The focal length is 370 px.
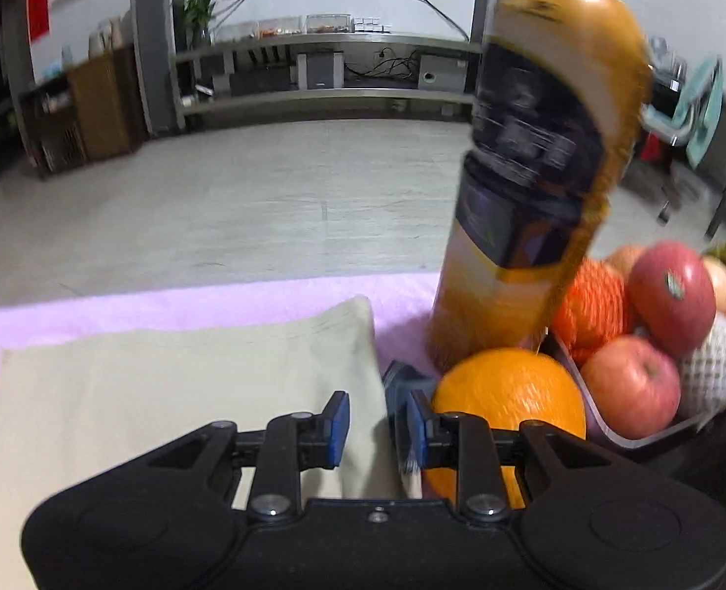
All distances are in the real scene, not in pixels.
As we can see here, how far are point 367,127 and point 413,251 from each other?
41.81 inches

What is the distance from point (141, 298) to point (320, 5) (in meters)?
1.998

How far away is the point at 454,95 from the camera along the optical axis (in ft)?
5.786

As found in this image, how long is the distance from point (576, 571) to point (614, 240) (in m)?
1.499

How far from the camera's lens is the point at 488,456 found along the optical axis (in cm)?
7.2

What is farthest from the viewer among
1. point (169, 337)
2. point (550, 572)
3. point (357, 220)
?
point (357, 220)

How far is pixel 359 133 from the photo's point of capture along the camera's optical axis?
66.61 inches

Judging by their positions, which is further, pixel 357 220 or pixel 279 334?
pixel 357 220

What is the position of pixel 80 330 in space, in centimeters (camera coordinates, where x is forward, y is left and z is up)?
(26.6, 26.4, -2.9)

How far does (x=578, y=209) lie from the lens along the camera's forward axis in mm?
149

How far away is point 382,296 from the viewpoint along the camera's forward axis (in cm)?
30.6

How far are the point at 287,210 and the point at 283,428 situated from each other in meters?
1.134

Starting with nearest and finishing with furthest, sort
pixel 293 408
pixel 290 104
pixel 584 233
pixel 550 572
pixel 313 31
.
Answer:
pixel 550 572 → pixel 584 233 → pixel 293 408 → pixel 313 31 → pixel 290 104

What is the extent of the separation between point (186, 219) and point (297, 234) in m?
0.427

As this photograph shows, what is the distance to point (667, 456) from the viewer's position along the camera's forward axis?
0.195m

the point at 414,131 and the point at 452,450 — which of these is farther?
the point at 414,131

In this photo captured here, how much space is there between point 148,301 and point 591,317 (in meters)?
0.359

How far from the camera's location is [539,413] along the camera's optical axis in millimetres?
134

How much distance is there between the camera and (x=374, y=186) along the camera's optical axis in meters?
1.285

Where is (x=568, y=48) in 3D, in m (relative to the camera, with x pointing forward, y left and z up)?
(0.104, -0.079, 0.100)

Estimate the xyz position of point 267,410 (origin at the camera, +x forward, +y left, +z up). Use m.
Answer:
(0.223, 0.062, -0.074)

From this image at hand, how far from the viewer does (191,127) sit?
179.4 cm

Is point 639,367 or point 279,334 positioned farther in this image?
point 279,334
